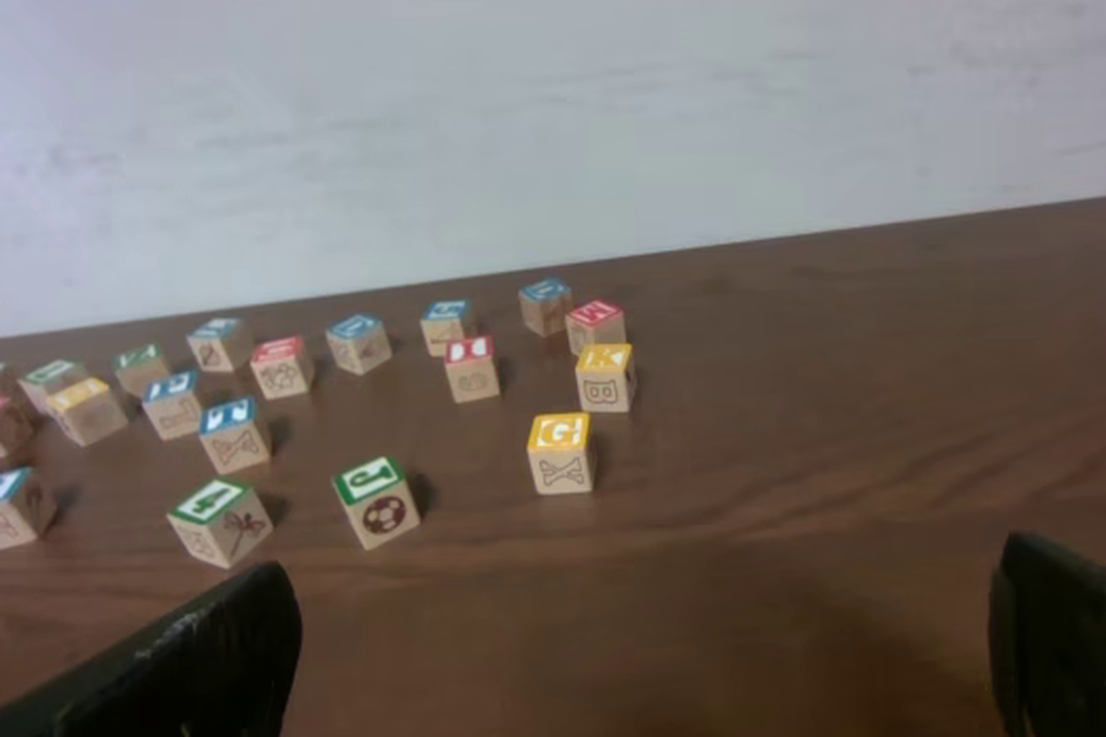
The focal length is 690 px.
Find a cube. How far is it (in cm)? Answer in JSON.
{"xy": [372, 487], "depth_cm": 33.6}
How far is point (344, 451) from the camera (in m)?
0.413
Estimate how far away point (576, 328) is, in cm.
46.4
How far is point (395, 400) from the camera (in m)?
0.455
